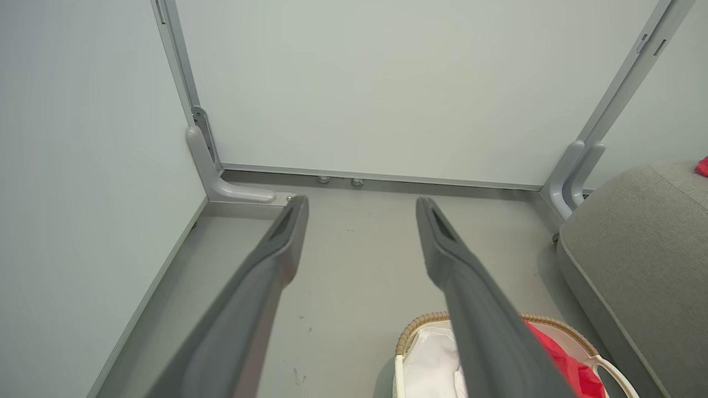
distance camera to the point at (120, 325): 38.0 cm.
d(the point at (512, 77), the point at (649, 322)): 49.5 cm.
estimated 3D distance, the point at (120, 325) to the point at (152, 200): 19.1 cm.
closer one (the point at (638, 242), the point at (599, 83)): The point at (638, 242).
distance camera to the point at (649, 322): 38.1 cm.
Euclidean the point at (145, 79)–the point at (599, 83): 87.6 cm.
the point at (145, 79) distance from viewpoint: 40.0 cm.
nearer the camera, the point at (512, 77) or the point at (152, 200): The point at (152, 200).
